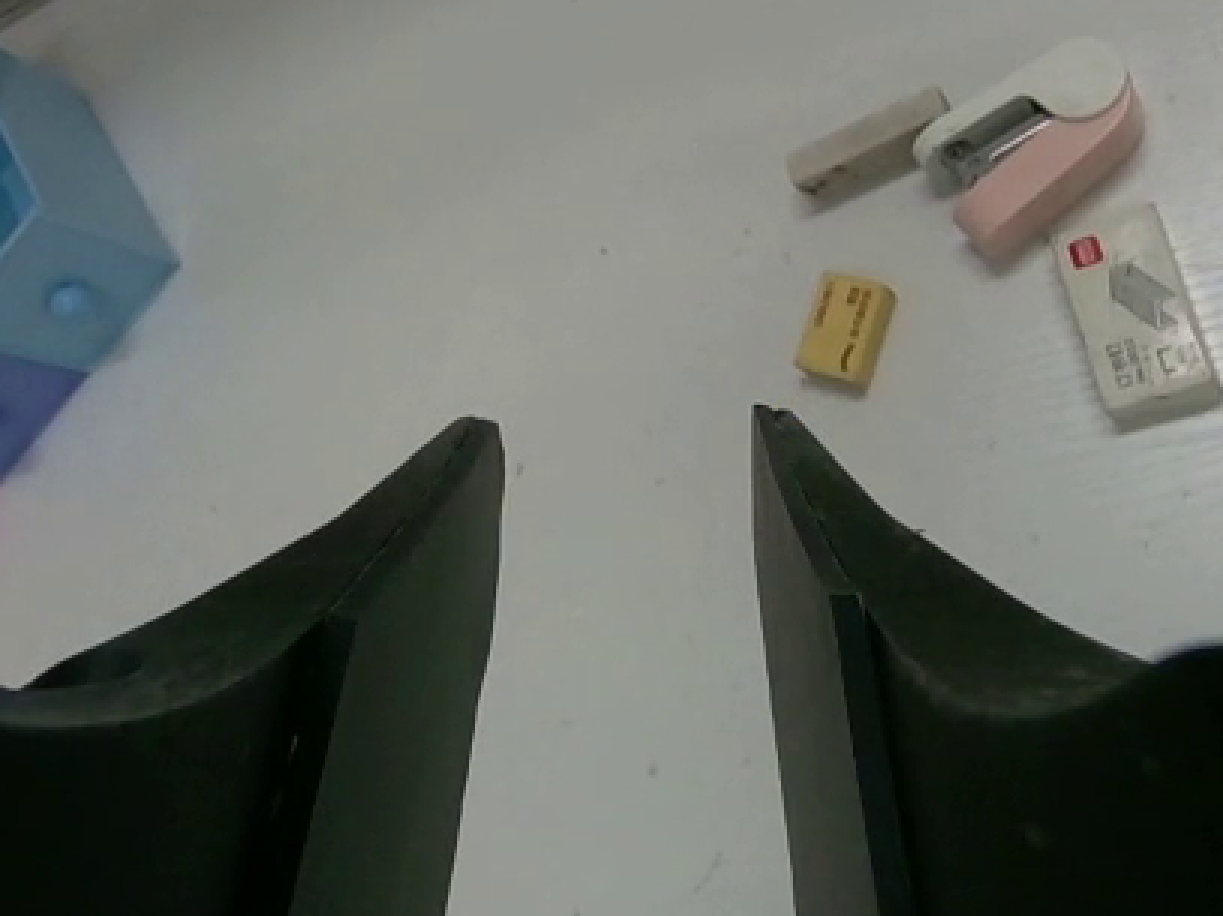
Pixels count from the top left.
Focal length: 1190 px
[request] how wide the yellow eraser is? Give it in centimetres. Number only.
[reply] 2.3
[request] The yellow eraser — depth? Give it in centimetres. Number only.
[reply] 36.9
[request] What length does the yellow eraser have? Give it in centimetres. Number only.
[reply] 3.3
